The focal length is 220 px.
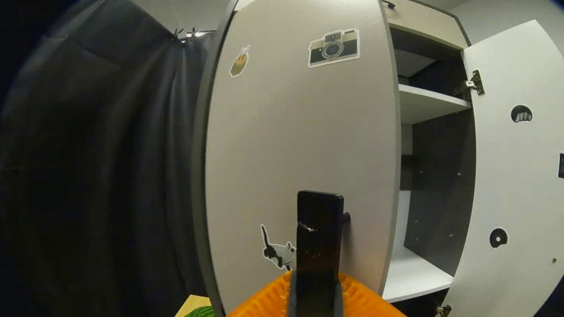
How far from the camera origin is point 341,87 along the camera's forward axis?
5.94 inches

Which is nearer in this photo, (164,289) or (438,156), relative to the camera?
(438,156)

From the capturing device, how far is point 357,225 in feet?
0.439

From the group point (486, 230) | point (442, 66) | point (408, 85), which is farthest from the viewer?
point (408, 85)

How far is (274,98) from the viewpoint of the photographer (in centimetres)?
19.5

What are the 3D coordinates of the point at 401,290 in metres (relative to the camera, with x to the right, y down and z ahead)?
(0.236, 0.302, 0.317)

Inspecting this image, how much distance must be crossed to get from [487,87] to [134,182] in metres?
1.038

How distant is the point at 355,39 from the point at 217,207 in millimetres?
255

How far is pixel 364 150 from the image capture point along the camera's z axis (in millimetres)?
136

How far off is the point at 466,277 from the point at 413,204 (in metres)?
0.298

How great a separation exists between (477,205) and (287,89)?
1.350ft

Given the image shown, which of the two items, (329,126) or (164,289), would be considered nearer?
(329,126)

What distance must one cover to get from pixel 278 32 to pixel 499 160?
40.7 centimetres

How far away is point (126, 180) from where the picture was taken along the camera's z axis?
24.50 inches

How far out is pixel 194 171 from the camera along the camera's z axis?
0.945 feet

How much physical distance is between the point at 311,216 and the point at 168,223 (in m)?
0.946

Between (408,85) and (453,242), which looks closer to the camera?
(453,242)

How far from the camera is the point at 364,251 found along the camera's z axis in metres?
0.128

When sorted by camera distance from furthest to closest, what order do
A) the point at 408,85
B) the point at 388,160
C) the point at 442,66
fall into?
the point at 408,85 > the point at 442,66 > the point at 388,160

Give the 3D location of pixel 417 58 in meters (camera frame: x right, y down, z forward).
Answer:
(0.326, -0.301, 0.421)

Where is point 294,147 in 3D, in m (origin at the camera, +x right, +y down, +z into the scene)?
(0.010, -0.010, 0.176)

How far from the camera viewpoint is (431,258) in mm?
401

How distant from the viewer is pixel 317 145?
0.531 ft
